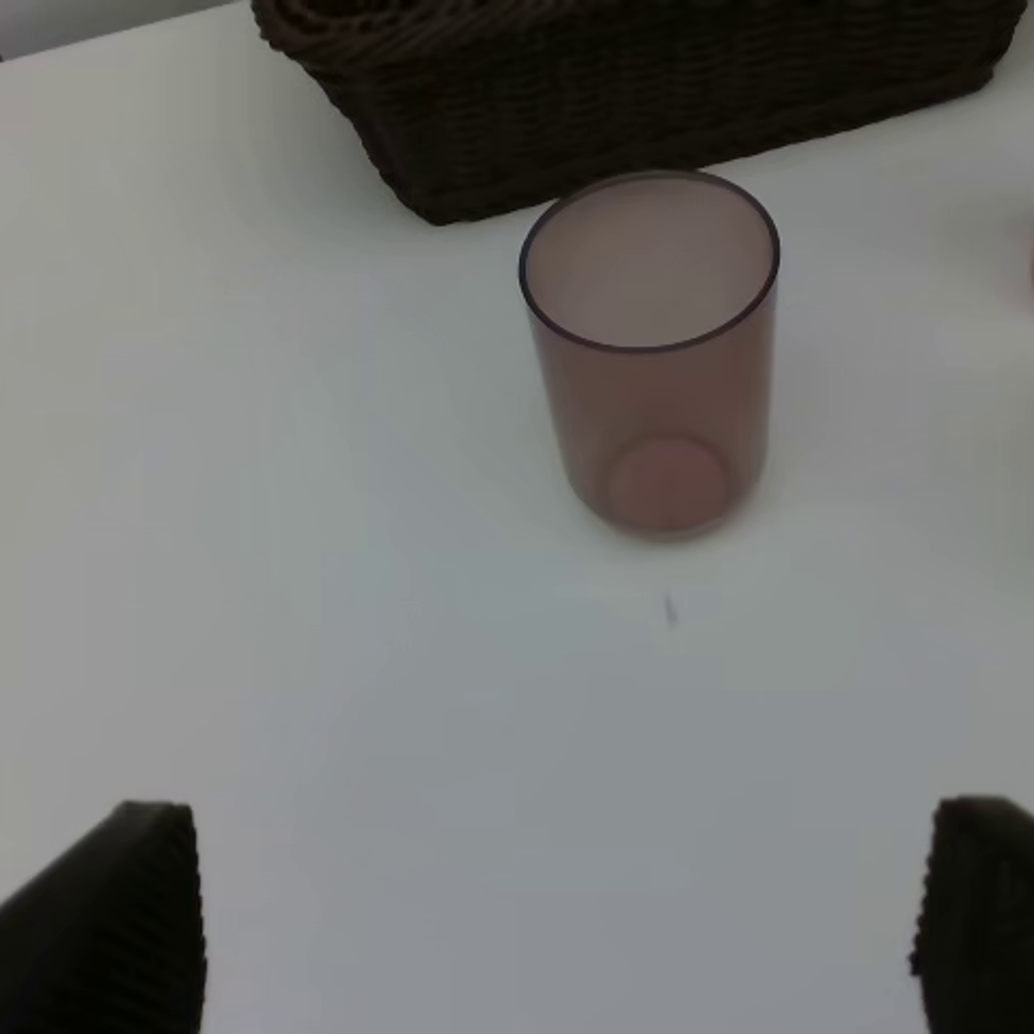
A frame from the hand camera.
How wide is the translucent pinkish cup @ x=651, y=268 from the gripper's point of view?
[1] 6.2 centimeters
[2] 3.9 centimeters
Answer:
[1]
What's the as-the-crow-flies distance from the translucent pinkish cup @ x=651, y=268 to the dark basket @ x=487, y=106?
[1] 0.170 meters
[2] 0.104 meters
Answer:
[2]
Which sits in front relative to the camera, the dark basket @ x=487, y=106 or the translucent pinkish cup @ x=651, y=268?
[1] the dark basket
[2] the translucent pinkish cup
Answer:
[2]
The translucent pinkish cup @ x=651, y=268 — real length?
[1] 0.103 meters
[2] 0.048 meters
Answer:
[1]
